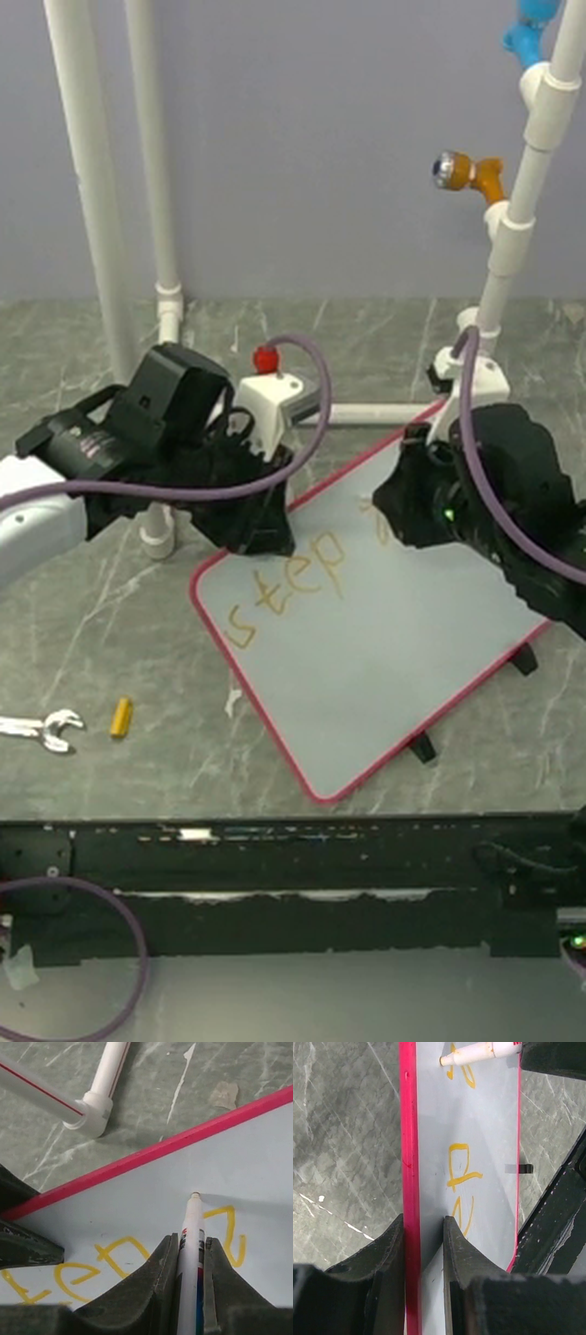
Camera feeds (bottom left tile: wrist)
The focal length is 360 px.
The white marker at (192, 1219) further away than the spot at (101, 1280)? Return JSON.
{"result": false}
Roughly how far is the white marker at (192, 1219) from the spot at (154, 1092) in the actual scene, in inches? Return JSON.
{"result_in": 12.1}
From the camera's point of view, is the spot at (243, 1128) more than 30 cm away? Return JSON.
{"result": false}
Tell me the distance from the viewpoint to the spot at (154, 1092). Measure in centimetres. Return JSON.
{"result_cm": 43.2}
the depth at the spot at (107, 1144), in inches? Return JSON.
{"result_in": 17.6}
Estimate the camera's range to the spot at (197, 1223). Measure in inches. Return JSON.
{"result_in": 5.8}
